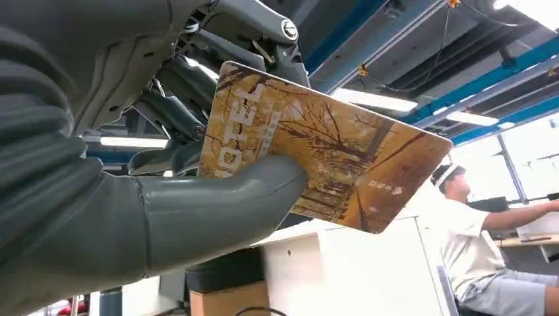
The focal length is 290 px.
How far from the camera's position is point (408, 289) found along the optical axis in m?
0.408

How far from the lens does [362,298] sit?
1.230ft

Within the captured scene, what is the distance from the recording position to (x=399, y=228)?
0.438m

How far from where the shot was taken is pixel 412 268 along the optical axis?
0.425 metres

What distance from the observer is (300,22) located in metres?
2.365

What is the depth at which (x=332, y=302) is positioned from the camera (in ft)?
1.174

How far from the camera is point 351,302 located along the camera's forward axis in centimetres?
36.7
